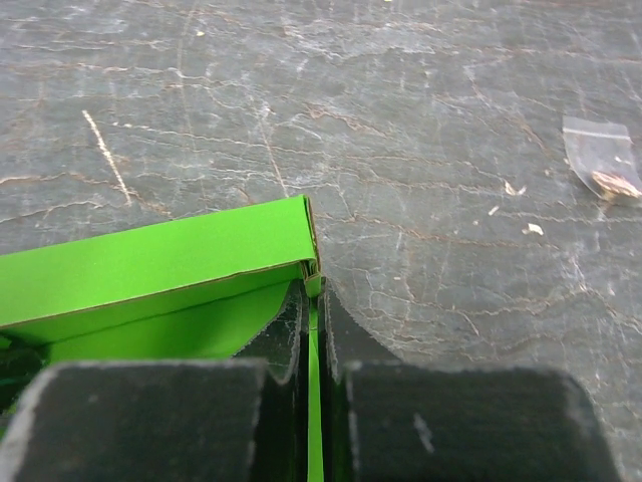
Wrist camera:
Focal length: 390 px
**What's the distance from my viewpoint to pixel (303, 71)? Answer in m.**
Approx. 0.238 meters

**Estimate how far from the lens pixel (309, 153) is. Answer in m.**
Approx. 0.216 meters

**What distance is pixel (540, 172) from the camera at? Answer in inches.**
Approx. 8.6 inches

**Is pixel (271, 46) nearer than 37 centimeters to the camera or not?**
Yes

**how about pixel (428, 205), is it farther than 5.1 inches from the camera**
Yes

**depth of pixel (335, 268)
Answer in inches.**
Approx. 7.5 inches

